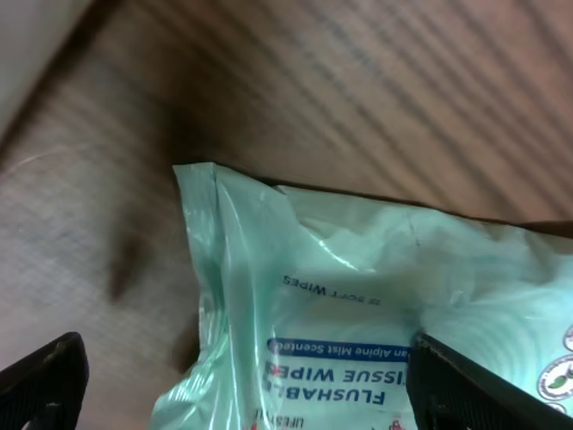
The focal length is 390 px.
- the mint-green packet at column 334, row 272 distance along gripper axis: 0.012 meters
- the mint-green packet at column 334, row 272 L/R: Right
